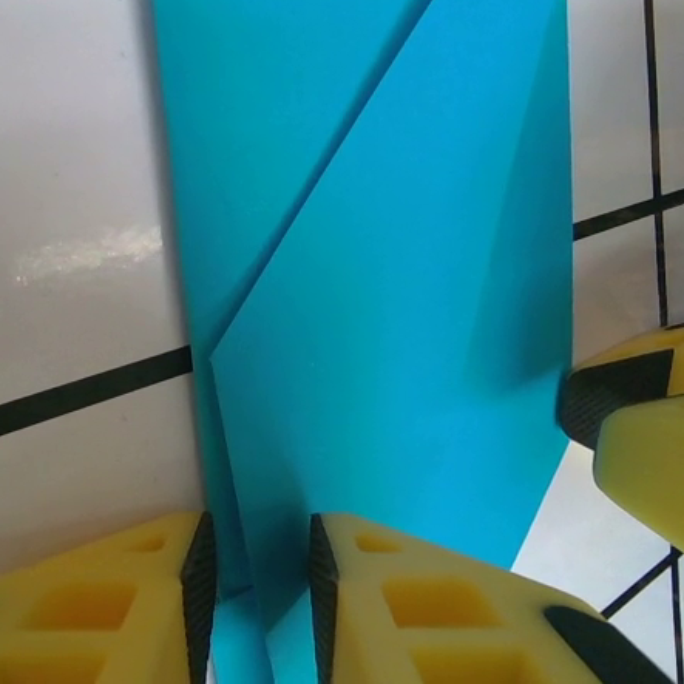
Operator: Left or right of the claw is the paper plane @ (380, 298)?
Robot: right
